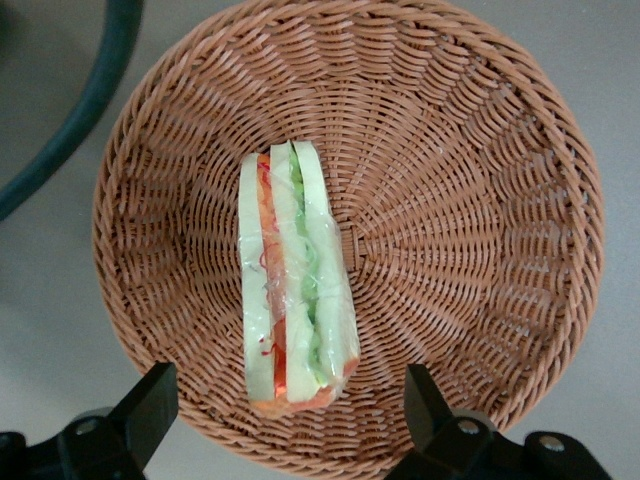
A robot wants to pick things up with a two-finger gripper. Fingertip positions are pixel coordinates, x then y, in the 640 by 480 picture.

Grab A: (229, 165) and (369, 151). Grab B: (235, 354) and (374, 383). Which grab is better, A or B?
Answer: B

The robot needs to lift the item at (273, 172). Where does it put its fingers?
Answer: [[214, 325], [388, 309]]

